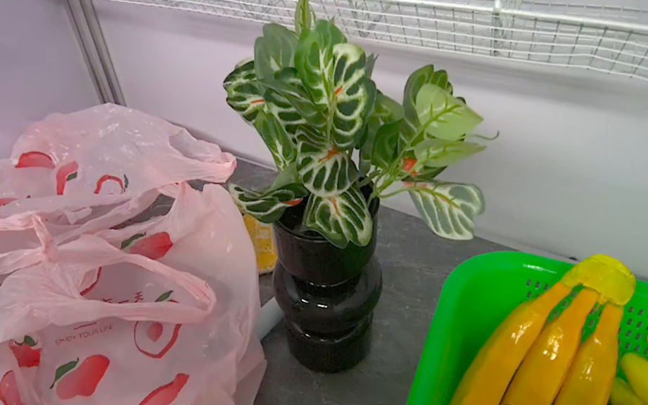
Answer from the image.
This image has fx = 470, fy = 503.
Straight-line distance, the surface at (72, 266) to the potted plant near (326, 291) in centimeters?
I get 27.6 centimeters.
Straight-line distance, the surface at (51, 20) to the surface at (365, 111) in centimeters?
I get 67.6 centimeters.
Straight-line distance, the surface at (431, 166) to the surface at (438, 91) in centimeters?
I get 5.3 centimeters.
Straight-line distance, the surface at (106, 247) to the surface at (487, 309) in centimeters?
I get 40.4 centimeters.
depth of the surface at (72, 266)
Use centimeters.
Its depth is about 47.3 centimeters.
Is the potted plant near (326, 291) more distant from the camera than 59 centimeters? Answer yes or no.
no
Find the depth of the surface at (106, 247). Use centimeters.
I'd estimate 50.5 centimeters.
